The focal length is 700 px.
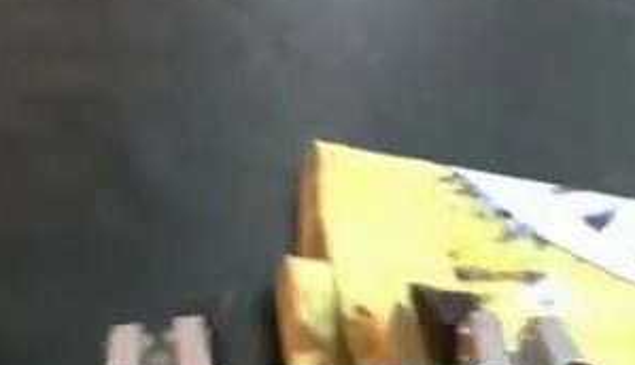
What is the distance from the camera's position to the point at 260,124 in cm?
35.2

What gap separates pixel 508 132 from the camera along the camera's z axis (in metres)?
0.405

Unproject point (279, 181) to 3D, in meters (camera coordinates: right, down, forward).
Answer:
(-0.018, -0.001, 0.323)

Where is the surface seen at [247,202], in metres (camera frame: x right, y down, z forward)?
(-0.031, 0.009, 0.306)

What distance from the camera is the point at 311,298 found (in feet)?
0.860

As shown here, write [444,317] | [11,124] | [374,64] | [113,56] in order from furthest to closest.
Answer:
[374,64] → [113,56] → [11,124] → [444,317]

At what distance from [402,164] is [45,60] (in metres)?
0.186

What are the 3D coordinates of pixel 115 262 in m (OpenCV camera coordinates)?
(-0.076, 0.030, 0.263)

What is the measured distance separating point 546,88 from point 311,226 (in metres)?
0.240

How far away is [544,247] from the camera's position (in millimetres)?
297

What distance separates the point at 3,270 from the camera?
0.247 metres

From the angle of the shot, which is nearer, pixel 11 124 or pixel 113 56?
pixel 11 124

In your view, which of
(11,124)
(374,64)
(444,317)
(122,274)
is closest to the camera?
(444,317)

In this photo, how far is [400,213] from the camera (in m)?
0.296

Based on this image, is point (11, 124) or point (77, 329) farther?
point (11, 124)

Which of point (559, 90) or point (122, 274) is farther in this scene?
point (559, 90)

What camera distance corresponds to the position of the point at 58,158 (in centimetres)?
29.7

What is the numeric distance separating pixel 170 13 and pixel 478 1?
0.251 meters

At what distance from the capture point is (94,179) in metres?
0.293

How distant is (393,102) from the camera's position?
39.8 cm

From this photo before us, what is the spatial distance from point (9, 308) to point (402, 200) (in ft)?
0.520

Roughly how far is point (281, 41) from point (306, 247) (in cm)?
17.3

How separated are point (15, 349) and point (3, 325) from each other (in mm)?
11
